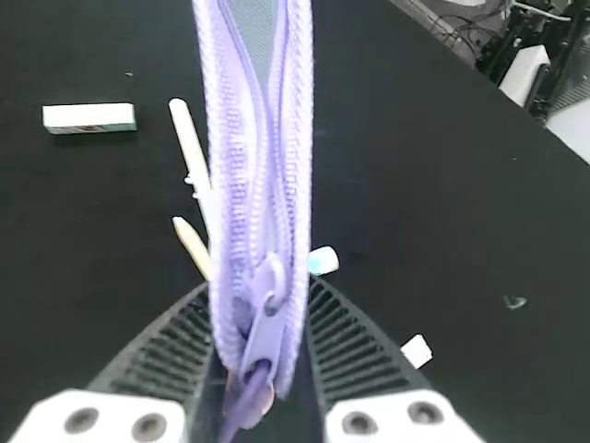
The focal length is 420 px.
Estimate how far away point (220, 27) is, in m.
0.089
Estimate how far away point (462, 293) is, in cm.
37.7
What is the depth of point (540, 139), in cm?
43.1
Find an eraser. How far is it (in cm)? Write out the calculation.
Location: (88, 116)
Edge pixels: (88, 104), (89, 133)
Apparent size = sqrt((89 - 88)^2 + (133 - 104)^2) = 29 px
Real size: about 2.2 cm
Depth = focal length * real size / apparent size = 420 * 2.2 / 29 = 31.9 cm
